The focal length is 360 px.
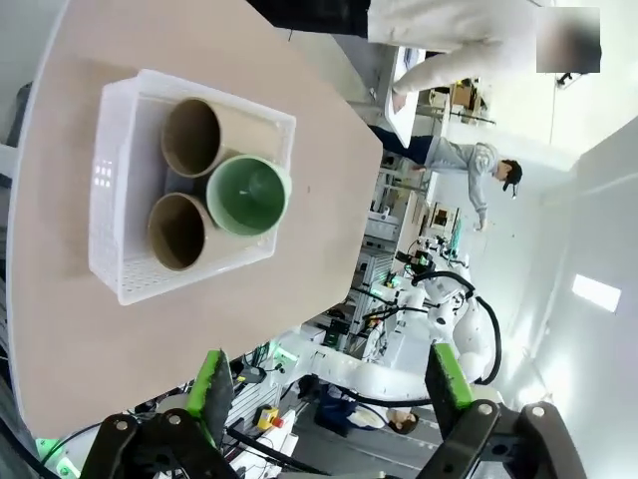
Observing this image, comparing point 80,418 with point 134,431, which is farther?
point 80,418

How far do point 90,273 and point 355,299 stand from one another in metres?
2.518

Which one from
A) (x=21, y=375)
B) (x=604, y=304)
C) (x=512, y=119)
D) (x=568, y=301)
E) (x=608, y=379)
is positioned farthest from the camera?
(x=512, y=119)

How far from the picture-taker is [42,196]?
0.844 feet

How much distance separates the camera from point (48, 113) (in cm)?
23.9

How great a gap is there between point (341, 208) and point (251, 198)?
588mm

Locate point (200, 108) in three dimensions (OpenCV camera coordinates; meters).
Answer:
(-0.132, -0.153, 0.372)

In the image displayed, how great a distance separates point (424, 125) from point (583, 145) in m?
1.929

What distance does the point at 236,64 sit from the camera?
448mm

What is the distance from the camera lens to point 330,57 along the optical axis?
2.067 meters

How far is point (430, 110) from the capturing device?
150.86 inches

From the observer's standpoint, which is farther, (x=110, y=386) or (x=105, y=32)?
(x=110, y=386)

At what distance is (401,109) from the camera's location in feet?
4.736

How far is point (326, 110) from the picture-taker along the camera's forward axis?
28.97 inches

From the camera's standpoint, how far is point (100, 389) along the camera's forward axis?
36.3 centimetres

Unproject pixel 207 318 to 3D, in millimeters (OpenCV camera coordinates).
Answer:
(-177, 118, 549)

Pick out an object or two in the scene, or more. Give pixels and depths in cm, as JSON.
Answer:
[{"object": "basket", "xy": [115, 191], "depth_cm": 28.1}]

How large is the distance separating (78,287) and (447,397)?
0.361m
